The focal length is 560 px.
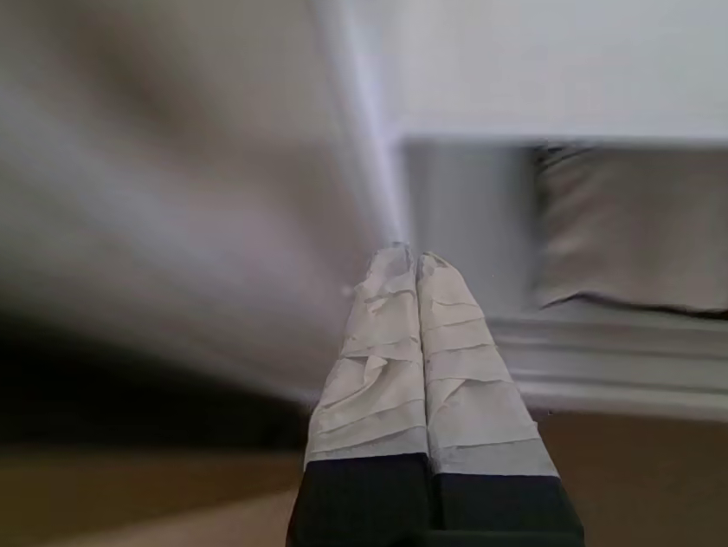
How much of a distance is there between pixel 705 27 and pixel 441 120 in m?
0.149

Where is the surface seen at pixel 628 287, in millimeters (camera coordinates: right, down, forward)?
(293, 16, 627)

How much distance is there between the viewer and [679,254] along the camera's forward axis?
2.060 ft

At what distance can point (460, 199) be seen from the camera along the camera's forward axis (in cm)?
82.1

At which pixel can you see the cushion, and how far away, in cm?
(648, 232), 63.5 cm

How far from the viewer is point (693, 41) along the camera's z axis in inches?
12.00

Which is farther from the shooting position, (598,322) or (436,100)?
(598,322)

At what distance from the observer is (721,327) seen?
72.3cm

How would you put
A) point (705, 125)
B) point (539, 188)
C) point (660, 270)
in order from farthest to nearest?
point (539, 188) > point (660, 270) > point (705, 125)

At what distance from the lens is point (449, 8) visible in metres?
0.329

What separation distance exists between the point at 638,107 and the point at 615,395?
20.21 inches

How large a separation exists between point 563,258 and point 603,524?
369mm

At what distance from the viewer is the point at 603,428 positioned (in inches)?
30.34

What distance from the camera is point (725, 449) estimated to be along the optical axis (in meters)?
0.746

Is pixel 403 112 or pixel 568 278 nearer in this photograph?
pixel 403 112

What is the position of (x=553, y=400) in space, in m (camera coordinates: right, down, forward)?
(0.245, 0.164, 0.727)

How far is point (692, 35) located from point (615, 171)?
379mm

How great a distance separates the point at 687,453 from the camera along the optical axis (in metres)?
0.750
